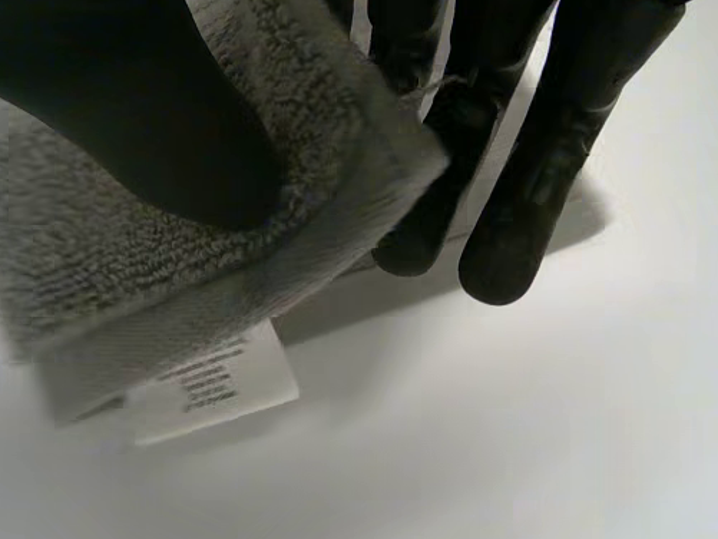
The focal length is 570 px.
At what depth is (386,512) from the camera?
255 millimetres

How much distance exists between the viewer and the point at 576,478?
0.938 feet

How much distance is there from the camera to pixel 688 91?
1.257 feet

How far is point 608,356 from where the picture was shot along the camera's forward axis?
30.7 centimetres

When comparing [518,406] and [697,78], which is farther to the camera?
[697,78]

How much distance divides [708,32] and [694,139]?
10.2 centimetres

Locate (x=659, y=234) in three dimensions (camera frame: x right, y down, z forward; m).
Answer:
(0.173, -0.020, 0.335)

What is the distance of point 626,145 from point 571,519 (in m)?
0.211

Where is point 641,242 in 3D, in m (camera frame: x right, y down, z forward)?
(0.159, -0.015, 0.328)

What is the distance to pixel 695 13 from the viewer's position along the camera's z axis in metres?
0.417

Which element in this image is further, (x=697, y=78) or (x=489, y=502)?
(x=697, y=78)

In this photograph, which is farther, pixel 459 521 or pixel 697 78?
pixel 697 78

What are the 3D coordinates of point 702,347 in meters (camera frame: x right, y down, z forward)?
(0.194, 0.044, 0.327)

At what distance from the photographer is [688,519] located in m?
0.300

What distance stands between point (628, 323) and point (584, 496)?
3.78 inches

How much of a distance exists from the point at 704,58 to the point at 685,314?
0.192m

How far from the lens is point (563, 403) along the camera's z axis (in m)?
0.293

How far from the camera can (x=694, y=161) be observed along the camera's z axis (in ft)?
1.196

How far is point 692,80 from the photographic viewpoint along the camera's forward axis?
0.388 metres

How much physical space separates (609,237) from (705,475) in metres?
0.138

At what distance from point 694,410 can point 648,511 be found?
63 millimetres
